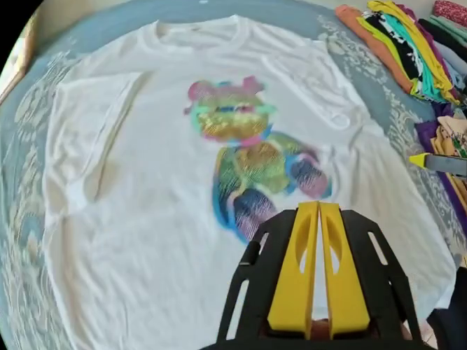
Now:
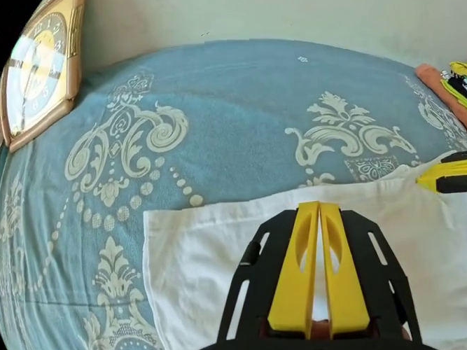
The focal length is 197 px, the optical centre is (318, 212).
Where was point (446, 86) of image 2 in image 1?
[362, 23]
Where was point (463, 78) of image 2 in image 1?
[380, 14]
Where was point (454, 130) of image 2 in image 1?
[360, 58]
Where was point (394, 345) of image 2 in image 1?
on the gripper
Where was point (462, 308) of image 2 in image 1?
[311, 197]
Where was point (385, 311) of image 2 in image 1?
on the gripper
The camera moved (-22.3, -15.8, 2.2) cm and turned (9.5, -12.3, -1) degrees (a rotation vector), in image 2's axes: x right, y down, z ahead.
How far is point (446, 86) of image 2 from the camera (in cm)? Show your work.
In image 1: (362, 23)
Lens distortion: too large to triangulate
Depth ≈ 66.4 cm
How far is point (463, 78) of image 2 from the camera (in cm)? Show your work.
In image 1: (380, 14)
Lens distortion: too large to triangulate
Depth ≈ 59.0 cm
